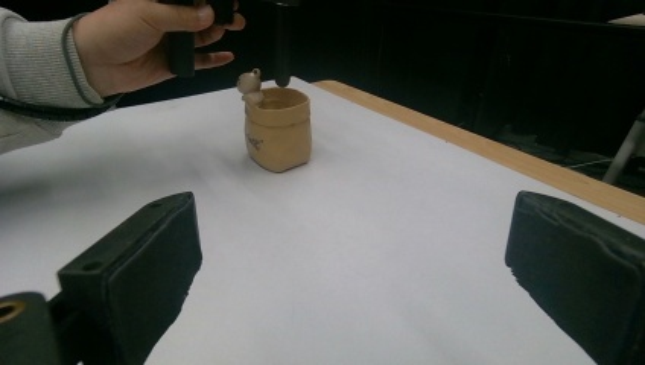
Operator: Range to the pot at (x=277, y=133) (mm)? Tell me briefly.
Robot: That's 355 mm.
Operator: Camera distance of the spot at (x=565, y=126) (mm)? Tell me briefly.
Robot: Maybe 1762 mm.
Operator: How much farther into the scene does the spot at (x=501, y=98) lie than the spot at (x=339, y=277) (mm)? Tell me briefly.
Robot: Roughly 1336 mm.
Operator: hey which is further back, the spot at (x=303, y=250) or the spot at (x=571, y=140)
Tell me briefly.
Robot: the spot at (x=571, y=140)
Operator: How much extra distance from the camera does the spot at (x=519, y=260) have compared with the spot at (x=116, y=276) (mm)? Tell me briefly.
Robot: It's 29 mm deeper.
